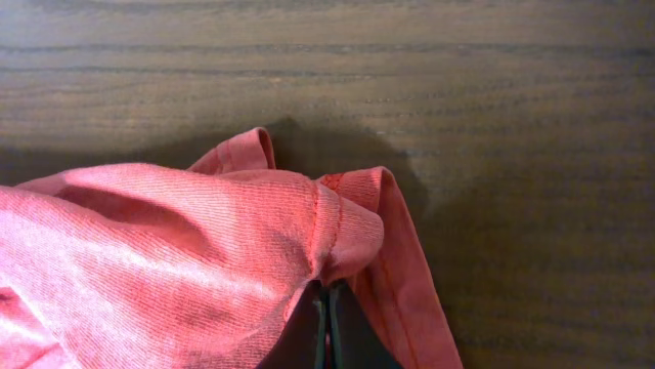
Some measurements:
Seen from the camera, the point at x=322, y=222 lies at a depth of 9 cm.
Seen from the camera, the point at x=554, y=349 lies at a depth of 8 cm.
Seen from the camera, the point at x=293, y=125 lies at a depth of 12 cm.
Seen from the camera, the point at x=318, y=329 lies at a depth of 7 cm.
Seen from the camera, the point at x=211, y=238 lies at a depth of 10 cm.
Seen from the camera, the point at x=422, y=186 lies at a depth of 10 cm.
